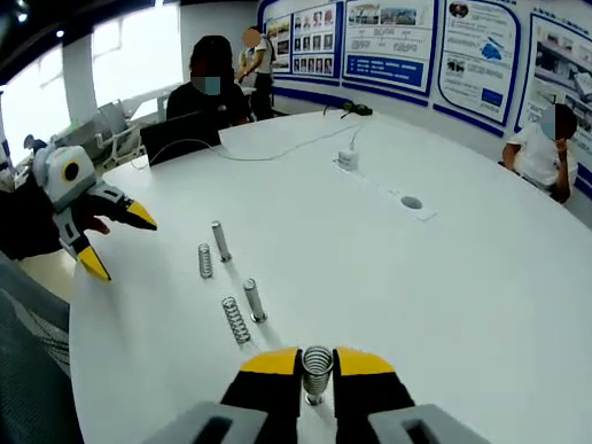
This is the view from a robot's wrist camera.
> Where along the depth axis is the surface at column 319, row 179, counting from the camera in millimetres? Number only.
471
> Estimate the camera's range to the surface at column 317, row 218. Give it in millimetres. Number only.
369
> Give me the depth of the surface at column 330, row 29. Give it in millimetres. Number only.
2337
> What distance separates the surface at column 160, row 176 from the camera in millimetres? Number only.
537
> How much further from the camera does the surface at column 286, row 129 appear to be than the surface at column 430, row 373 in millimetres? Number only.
599
